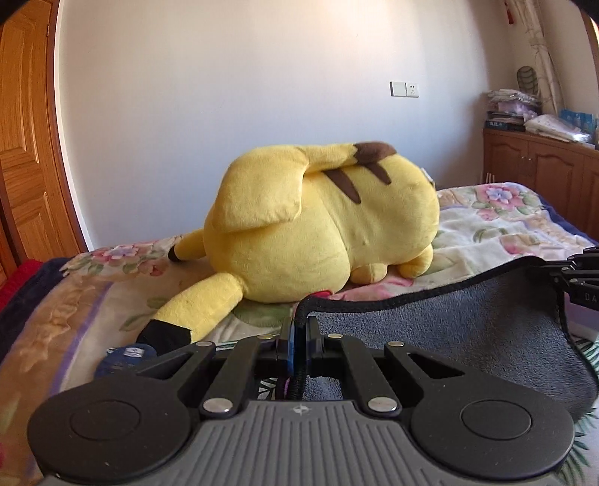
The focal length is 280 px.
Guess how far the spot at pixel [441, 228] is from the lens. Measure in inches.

22.7 in

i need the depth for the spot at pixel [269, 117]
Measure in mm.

1231 mm

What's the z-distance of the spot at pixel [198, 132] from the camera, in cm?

120.5 cm

